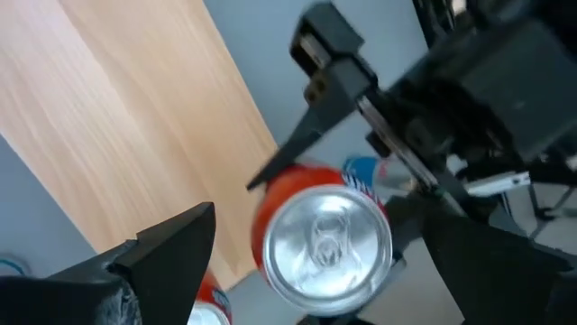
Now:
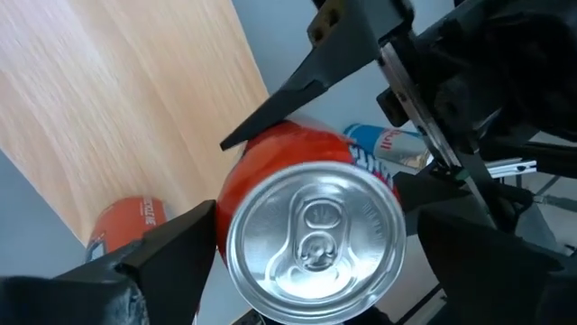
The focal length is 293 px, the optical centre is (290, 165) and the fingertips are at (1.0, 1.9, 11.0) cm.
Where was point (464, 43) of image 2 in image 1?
[417, 93]
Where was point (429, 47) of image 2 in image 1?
[394, 97]
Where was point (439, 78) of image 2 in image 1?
[405, 119]
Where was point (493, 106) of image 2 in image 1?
[446, 136]
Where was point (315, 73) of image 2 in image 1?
[312, 126]
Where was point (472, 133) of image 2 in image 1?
[440, 156]
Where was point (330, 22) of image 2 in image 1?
[319, 88]
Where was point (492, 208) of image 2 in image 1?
[470, 213]
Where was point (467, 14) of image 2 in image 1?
[414, 75]
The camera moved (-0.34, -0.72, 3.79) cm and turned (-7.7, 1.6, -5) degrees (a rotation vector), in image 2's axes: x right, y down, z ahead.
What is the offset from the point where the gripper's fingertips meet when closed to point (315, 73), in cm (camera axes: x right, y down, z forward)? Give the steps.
In image 1: (312, 126)
Lens distortion: small, but the shift is too small to rely on once the turn is undone
Depth ≈ 11.7 cm
Right of the camera = (x - centre x) × depth / focal length = (315 - 290) × 11.7 / 293 = 1.0 cm
Down from the camera = (y - centre y) × depth / focal length = (73 - 165) × 11.7 / 293 = -3.7 cm
Offset = (right, down, depth) - fingertips = (1.0, -3.7, 11.7) - (1.0, 1.9, 11.0) = (0.0, -5.6, 0.7) cm
Would the fingertips close on that exact spot? no
